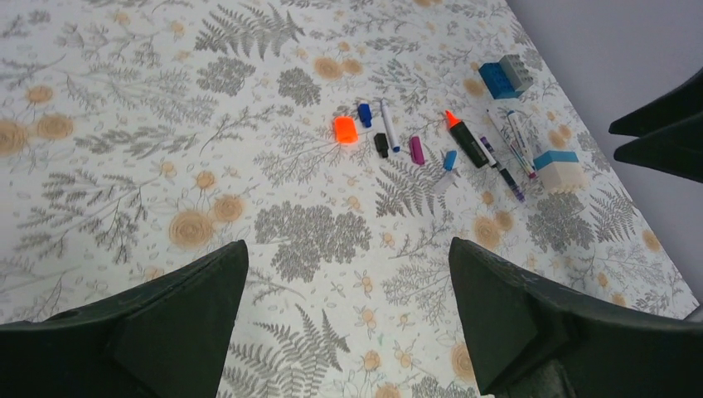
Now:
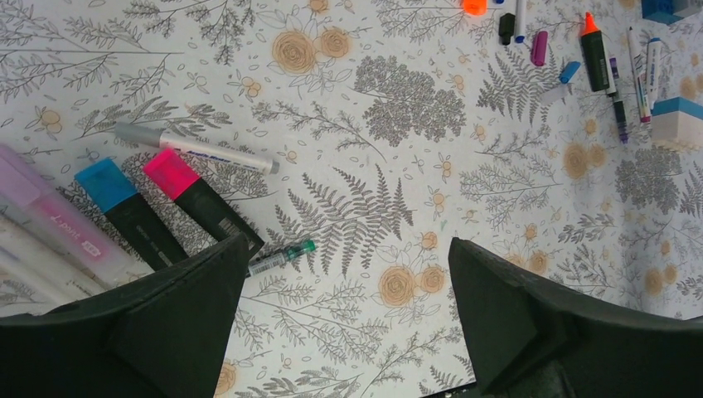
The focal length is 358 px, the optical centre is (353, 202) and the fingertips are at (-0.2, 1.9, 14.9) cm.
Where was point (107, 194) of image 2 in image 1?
out of view
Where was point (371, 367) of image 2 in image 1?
out of view
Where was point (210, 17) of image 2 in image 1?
[103, 226]
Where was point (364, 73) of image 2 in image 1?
[262, 225]
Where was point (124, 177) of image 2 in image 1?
out of view
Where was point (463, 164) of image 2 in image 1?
[382, 273]
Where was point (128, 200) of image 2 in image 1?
out of view
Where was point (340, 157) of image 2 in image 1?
[258, 310]
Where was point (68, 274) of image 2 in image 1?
out of view
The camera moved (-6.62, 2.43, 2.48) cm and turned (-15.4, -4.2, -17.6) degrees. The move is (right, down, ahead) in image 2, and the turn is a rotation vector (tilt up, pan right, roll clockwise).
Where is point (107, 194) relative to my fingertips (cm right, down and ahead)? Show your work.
Match in image 1: out of view, so can't triangulate
Depth by eye ≈ 24.9 cm
Right of the camera ≈ -17.3 cm
Down from the camera ≈ -0.6 cm
Offset = (right, down, depth) - fingertips = (-17.3, -0.6, 24.9) - (-0.2, 1.9, 14.9) = (-17.1, -2.5, 10.0) cm
Would the fingertips close on that exact spot? no
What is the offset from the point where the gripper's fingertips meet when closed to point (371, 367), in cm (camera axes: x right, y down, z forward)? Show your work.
Match in image 1: out of view, so can't triangulate
Depth by eye ≈ 33.5 cm
Right of the camera ≈ 1.7 cm
Down from the camera ≈ 15.6 cm
Offset = (right, down, depth) - fingertips = (1.7, 15.6, 33.5) - (-0.2, 1.9, 14.9) = (1.9, 13.7, 18.6) cm
Would the fingertips close on that exact spot? no
